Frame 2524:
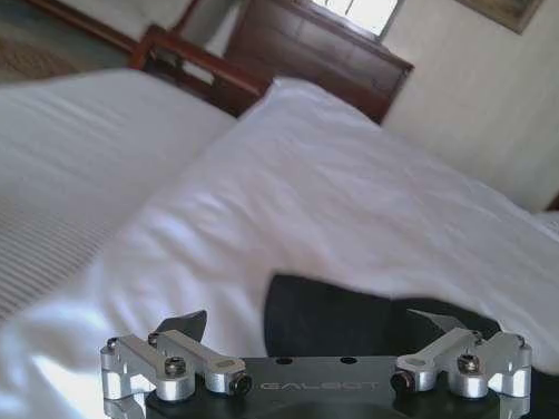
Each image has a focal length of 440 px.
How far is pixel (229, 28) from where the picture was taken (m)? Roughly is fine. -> About 3.1 m.
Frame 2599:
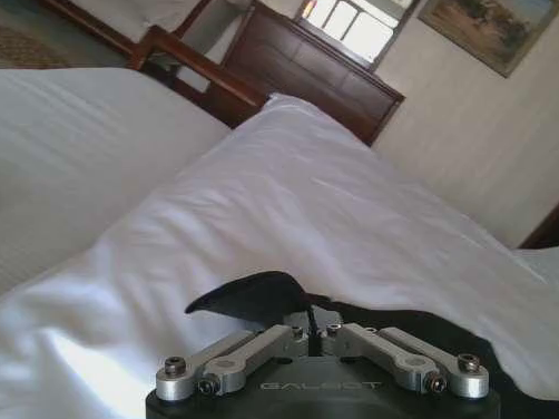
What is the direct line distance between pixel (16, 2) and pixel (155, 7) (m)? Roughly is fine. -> About 1.0 m.
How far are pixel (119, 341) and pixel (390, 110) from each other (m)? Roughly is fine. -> About 2.9 m.
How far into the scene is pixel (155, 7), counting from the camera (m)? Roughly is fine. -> About 2.8 m.
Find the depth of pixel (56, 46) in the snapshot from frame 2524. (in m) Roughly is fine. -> About 2.7 m.
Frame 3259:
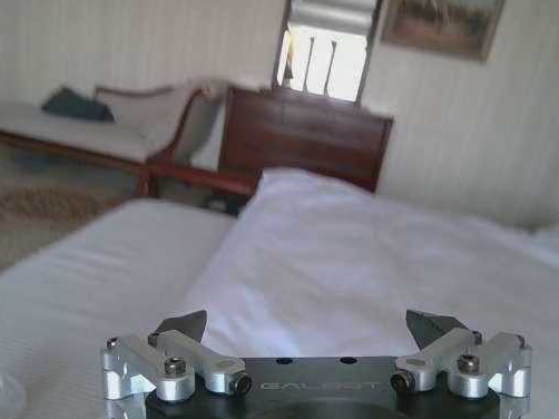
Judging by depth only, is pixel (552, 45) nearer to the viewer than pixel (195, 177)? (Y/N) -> N.
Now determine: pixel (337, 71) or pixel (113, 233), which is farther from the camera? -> Pixel (337, 71).
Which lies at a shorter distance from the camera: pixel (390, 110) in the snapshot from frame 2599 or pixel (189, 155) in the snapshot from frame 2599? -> Pixel (189, 155) in the snapshot from frame 2599.
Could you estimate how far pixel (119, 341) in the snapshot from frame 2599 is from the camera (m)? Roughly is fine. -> About 0.2 m.
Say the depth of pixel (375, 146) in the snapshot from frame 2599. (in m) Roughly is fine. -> About 3.4 m.
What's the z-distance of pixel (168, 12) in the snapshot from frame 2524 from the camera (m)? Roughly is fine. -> About 2.6 m.
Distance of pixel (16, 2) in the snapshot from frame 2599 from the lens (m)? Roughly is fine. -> About 2.9 m.
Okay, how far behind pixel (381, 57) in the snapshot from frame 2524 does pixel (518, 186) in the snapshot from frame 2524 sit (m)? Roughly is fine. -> About 0.6 m.
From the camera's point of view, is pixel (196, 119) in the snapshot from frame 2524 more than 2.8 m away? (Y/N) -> N.
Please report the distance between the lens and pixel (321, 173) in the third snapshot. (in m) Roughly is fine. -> About 3.1 m.
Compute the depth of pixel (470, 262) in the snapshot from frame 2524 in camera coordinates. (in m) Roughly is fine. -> About 0.6 m.
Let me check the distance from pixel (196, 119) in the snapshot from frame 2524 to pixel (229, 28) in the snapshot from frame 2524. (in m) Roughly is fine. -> About 2.1 m.
